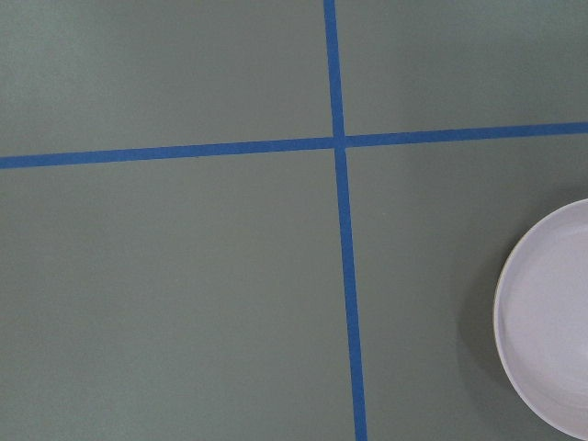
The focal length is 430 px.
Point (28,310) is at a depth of 36.4 centimetres.
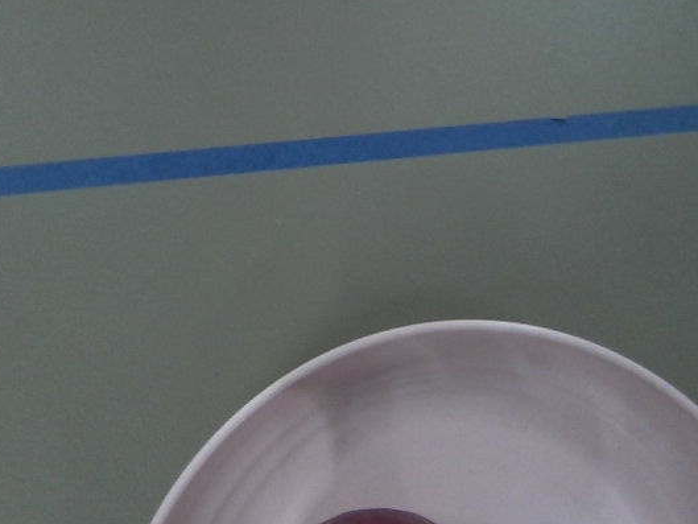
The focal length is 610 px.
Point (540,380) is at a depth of 17.9 centimetres.
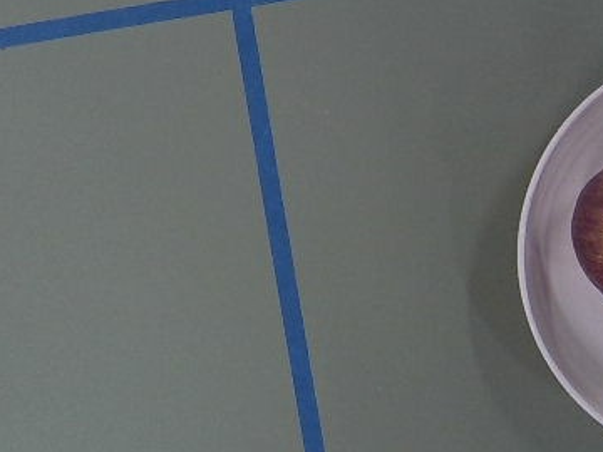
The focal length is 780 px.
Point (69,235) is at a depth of 39.9 centimetres.
